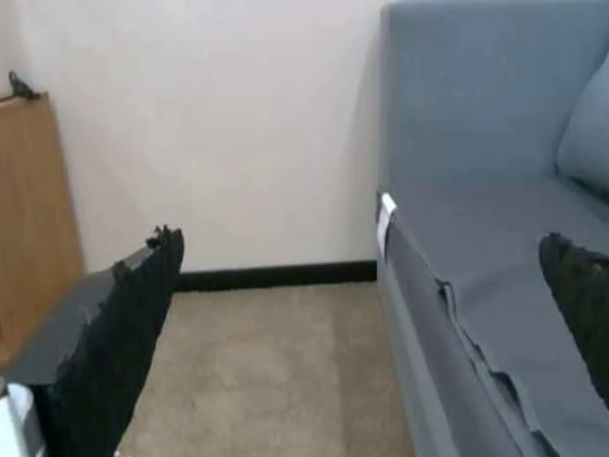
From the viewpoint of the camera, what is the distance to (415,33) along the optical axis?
0.939m

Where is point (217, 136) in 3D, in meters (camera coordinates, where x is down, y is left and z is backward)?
(-0.178, 0.223, -1.131)

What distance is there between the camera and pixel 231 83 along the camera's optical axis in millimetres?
1096

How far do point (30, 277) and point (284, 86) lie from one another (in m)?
0.672

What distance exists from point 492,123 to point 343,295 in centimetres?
50.3

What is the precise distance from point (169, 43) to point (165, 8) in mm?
60

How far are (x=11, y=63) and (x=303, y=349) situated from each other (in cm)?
88.7

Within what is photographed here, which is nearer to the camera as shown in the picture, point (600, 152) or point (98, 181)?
point (600, 152)

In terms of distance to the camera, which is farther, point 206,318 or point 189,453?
point 206,318

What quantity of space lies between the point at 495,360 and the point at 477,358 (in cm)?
2.0

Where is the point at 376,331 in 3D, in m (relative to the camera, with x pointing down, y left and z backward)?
(0.191, -0.179, -1.049)

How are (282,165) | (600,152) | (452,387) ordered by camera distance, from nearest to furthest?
(452,387)
(600,152)
(282,165)

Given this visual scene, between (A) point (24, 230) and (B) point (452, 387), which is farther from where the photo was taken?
(A) point (24, 230)

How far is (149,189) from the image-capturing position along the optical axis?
3.825 feet

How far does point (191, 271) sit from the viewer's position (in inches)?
48.24

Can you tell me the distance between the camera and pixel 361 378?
91.6cm

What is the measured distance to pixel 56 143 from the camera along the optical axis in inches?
43.74

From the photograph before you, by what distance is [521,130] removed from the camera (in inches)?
36.71

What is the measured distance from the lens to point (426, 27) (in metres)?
0.933

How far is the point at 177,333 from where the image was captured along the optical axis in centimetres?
107.7

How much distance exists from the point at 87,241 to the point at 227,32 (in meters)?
0.577

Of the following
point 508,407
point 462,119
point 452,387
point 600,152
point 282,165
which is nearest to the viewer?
point 508,407

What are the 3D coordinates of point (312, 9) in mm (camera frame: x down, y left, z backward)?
(-397, -20, -1048)
